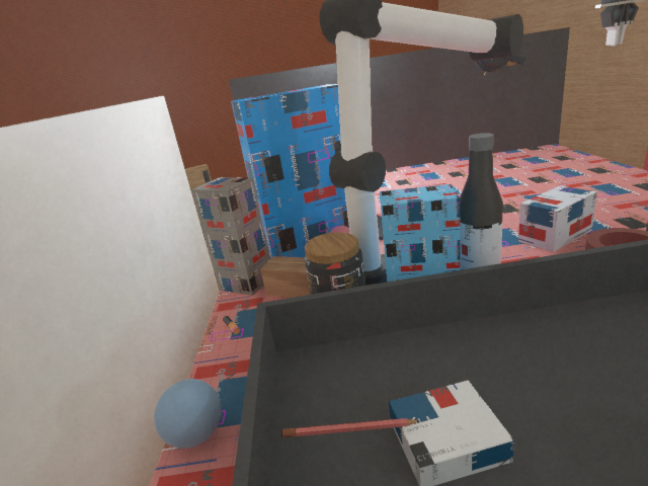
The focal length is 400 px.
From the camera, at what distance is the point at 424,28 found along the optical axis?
1.801ft

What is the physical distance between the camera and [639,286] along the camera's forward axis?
54.2cm

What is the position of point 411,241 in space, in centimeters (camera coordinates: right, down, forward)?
(11.6, -0.2, 53.0)

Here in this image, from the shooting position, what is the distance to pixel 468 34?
57.7 cm

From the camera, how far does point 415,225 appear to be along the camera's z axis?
0.520m

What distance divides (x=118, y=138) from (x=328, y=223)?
51.5cm

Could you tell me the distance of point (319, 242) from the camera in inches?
22.76

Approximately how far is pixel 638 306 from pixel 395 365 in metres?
0.330

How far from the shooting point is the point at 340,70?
1.764 ft

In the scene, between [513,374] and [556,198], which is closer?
[513,374]

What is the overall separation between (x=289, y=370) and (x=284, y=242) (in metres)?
0.312

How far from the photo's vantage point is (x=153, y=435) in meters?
0.845

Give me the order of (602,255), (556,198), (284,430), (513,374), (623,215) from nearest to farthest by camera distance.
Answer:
(284,430) → (513,374) → (602,255) → (556,198) → (623,215)

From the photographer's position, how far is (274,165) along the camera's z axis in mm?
711

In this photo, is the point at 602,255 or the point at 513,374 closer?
the point at 513,374

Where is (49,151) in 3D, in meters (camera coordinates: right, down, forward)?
(-0.446, -0.149, 0.648)

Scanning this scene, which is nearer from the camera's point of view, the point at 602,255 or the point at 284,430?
the point at 284,430

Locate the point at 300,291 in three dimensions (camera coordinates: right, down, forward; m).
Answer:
(-0.039, 0.078, 0.650)

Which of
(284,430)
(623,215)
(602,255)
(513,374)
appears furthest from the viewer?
(623,215)

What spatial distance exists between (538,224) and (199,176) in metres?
1.742

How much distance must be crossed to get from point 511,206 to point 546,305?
15.94 inches

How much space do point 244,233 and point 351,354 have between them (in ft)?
0.895

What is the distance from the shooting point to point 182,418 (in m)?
0.386
